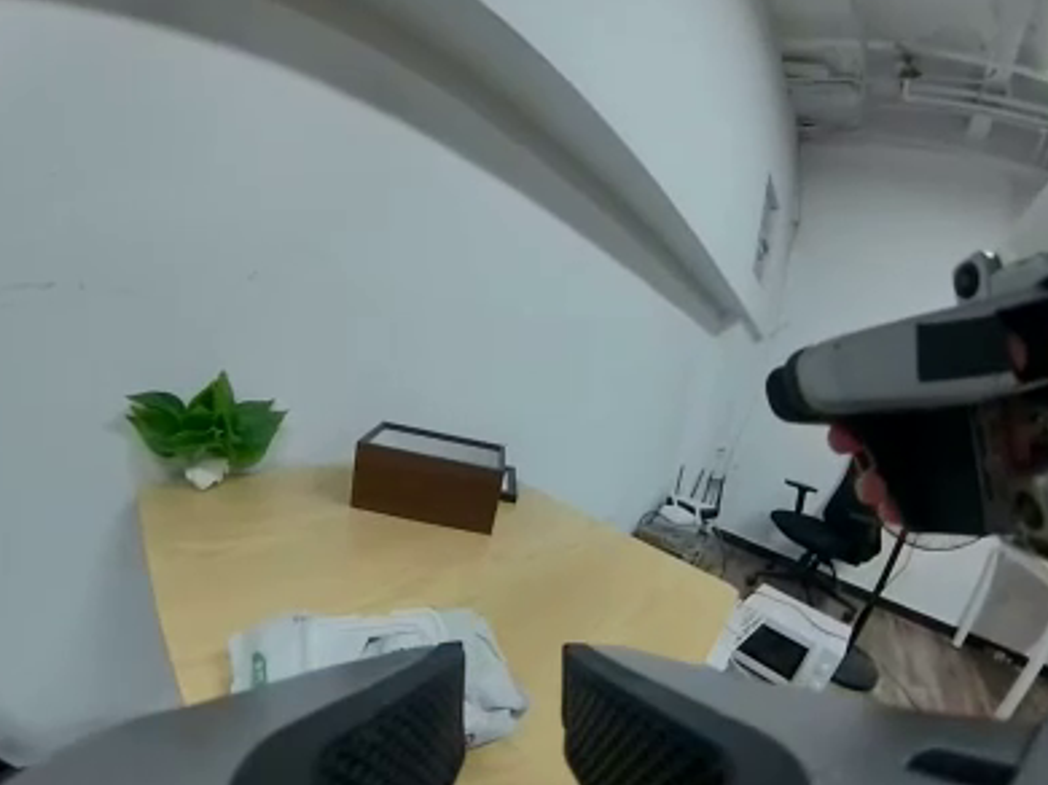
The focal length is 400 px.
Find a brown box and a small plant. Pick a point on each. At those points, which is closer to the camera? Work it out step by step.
Brown box: pixel (431, 477), depth ≈ 53.8 cm
Small plant: pixel (210, 434), depth ≈ 45.3 cm
Depths: 45.3 < 53.8
Closer to the camera: small plant
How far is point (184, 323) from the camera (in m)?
0.438
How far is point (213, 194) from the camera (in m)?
0.408
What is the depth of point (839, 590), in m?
2.184
